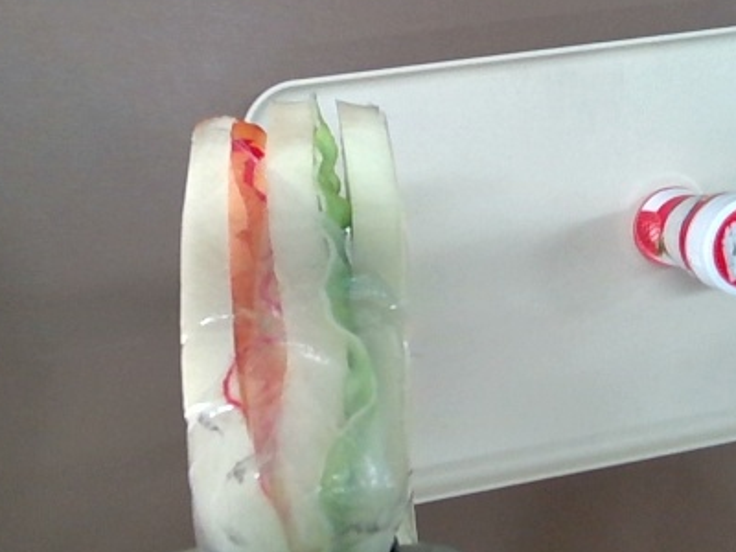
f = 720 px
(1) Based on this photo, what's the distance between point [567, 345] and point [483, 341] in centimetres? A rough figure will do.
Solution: Around 6 centimetres
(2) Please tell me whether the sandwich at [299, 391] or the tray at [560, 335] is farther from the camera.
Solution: The tray
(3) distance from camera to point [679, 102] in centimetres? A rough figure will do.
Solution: Around 44 centimetres
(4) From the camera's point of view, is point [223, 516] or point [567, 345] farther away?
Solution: Point [567, 345]
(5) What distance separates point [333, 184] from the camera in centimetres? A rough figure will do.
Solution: Around 14 centimetres
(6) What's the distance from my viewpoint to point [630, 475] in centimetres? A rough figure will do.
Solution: Around 48 centimetres
